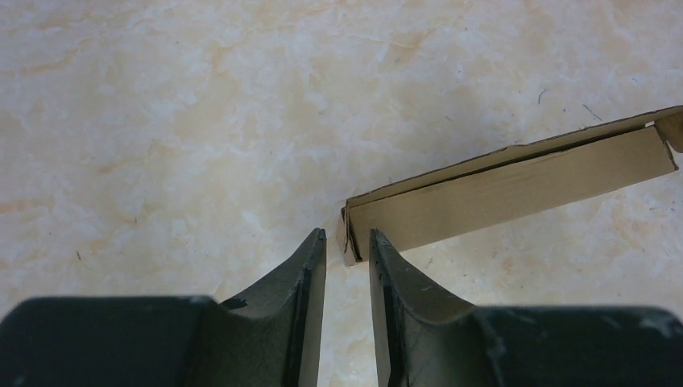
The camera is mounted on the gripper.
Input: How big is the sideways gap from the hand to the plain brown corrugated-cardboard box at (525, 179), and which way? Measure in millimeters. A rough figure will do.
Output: 100 right
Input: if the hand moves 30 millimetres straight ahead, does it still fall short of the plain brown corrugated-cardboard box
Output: Yes
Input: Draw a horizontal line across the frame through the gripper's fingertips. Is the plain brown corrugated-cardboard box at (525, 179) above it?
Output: Yes
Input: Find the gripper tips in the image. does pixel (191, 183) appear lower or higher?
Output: Higher
